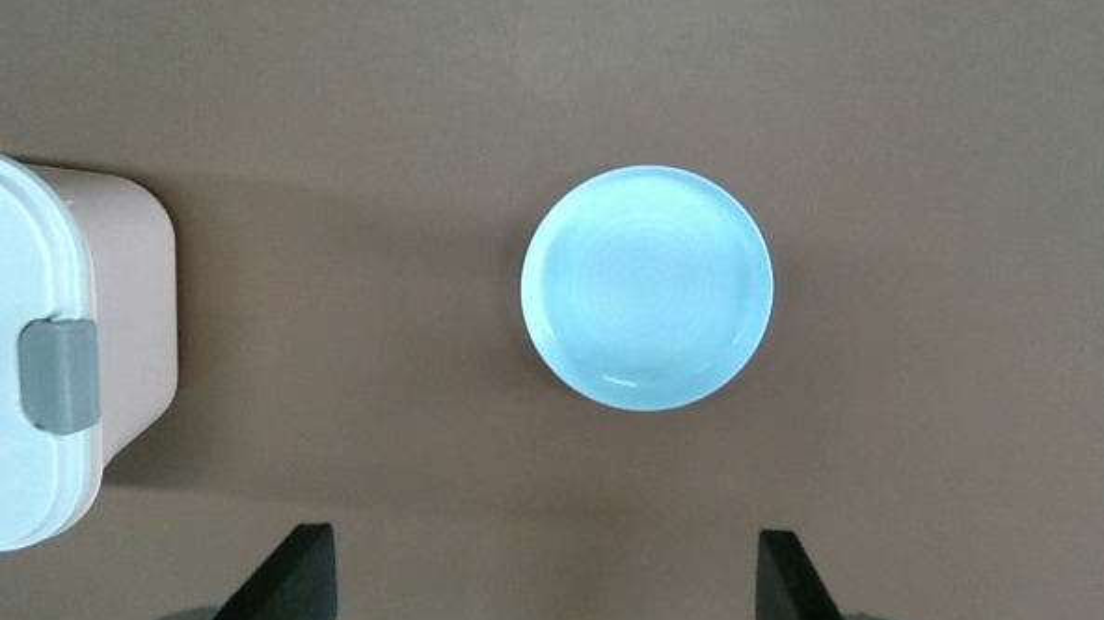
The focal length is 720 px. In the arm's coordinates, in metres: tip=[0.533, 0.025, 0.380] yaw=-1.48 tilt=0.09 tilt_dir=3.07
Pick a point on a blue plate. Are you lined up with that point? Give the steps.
Blue plate: pixel (646, 272)
Spot straight below the gripper: (588, 260)
Gap right in the picture ≈ 0.044 m
Gap up in the picture ≈ -0.010 m
Picture right, in the arm's axes = (cos(yaw), sin(yaw)) = (cos(-1.48), sin(-1.48)) = (0.091, -0.996)
Picture up, in the arm's axes = (-sin(yaw), cos(yaw)) = (0.996, 0.091)
Move = gap right × picture right + gap up × picture up = 0.044 × (0.091, -0.996) + (-0.010) × (0.996, 0.091) = (-0.006, -0.045) m
Goal = tip + move = (0.533, 0.025) + (-0.006, -0.045) = (0.527, -0.020) m
Distance to move = √((-0.006)² + (-0.045)²) = 0.045 m
Lined up (within 0.02 m)? 0.045 ≥ 0.02, so no
